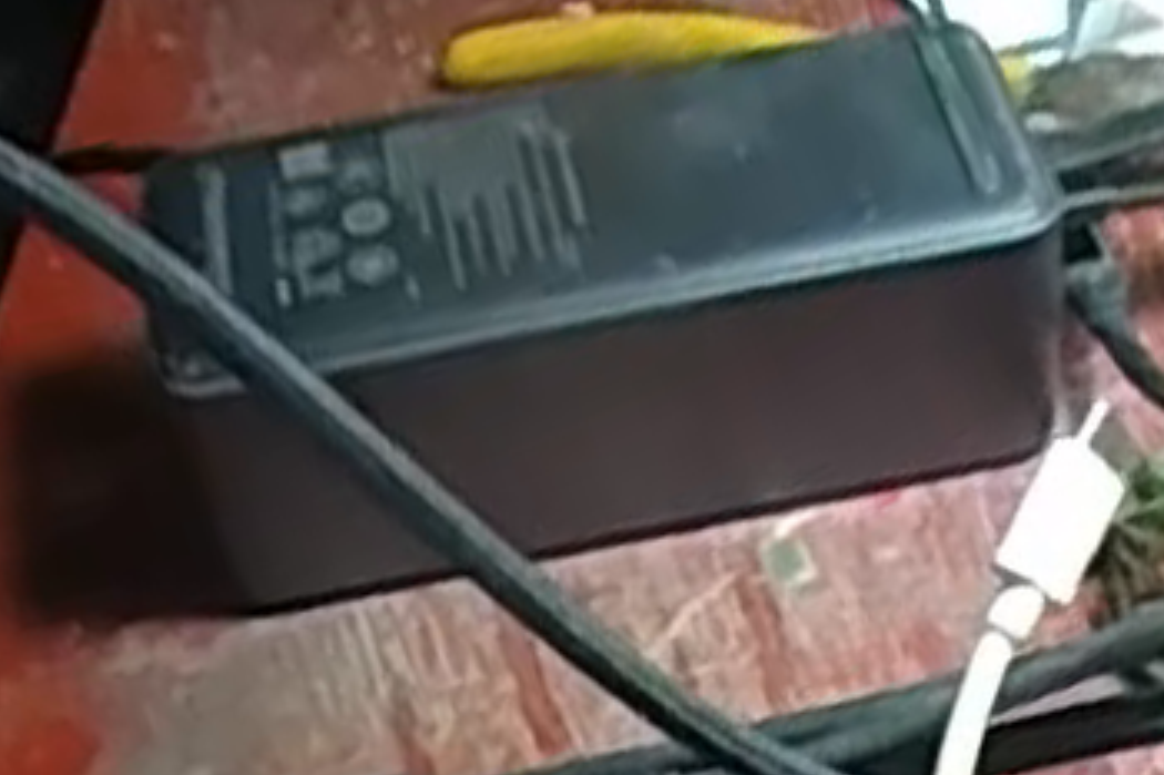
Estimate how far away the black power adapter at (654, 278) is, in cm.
37.1
